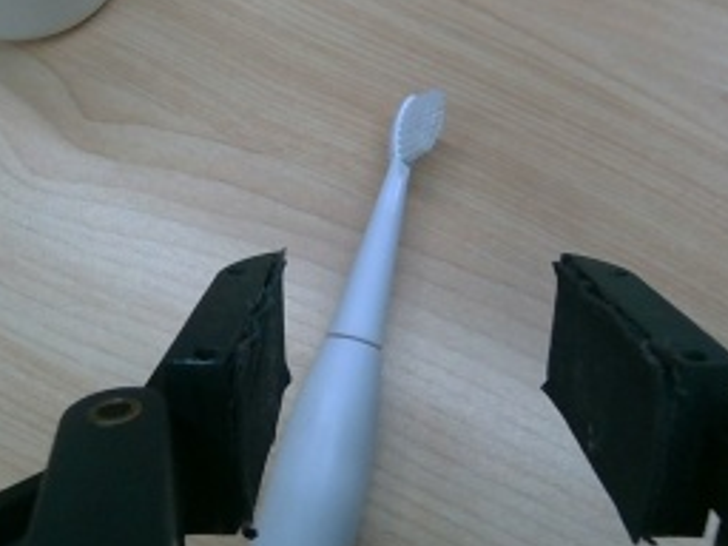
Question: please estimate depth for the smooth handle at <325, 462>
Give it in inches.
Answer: Close to 5.9 inches.

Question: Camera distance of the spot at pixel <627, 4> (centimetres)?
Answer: Roughly 22.1 centimetres from the viewpoint.

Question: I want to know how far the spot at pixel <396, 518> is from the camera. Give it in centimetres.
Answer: That's 16.6 centimetres.

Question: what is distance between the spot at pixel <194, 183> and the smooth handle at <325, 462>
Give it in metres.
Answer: The distance is about 0.097 metres.

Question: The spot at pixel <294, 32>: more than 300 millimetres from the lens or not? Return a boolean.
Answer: false

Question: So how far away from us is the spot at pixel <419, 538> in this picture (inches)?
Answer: About 6.5 inches.

